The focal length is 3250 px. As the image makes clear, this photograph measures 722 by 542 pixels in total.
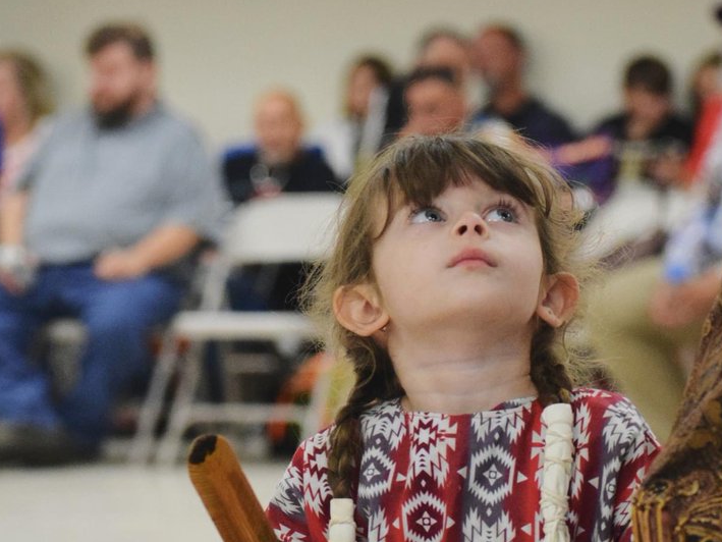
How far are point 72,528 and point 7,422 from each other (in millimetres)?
2698

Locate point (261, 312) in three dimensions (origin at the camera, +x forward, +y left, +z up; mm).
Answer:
(11108, 341, -141)

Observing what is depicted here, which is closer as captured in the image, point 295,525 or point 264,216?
point 295,525

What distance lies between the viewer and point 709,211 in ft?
22.1

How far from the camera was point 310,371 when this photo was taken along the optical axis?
1057 centimetres

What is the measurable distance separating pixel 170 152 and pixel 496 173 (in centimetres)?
783

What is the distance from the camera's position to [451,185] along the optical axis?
9.46ft

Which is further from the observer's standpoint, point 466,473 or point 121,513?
point 121,513

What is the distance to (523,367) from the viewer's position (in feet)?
9.49

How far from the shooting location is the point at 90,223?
1059cm

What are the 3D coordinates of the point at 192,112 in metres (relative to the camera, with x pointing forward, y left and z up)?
(15.15, 0.78, 0.74)

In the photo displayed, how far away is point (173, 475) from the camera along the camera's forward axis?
31.6 feet

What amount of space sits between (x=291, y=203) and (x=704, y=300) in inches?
170

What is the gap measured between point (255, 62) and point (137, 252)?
4810 mm

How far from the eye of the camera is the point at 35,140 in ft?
42.9

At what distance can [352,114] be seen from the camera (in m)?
13.2

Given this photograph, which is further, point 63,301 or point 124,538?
point 63,301

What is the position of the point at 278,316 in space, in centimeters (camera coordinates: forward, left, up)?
(1036, 26, -14)

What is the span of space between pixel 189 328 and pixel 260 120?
2093 millimetres

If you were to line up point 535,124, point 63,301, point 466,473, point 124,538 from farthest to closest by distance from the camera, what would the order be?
1. point 535,124
2. point 63,301
3. point 124,538
4. point 466,473

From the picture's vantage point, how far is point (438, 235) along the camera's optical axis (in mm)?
2841

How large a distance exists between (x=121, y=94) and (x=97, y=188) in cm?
35

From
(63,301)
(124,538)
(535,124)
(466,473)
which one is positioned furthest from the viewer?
(535,124)
